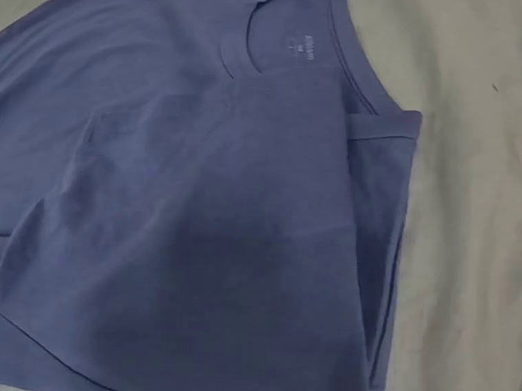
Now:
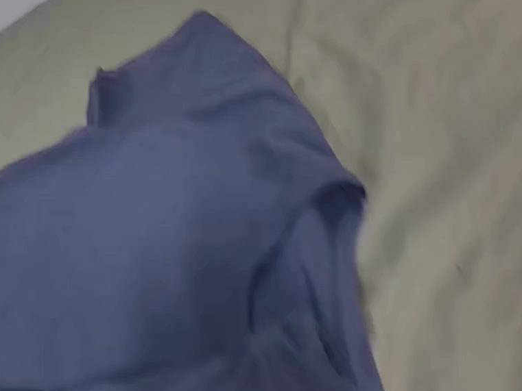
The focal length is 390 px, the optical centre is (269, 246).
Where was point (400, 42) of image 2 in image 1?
out of view
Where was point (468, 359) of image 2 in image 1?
[512, 169]
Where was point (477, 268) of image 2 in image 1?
[508, 93]
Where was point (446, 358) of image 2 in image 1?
[489, 166]
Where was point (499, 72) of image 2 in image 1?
out of view
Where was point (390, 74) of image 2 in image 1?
out of view
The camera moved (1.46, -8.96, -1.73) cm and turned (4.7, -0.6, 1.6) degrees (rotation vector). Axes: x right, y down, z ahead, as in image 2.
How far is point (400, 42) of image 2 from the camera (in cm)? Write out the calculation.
Match in image 1: out of view, so can't triangulate
Depth by eye ≈ 31.9 cm
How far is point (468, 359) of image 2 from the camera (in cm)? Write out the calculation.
Match in image 1: (512, 169)
Lens distortion: too large to triangulate
Depth by eye ≈ 18.8 cm
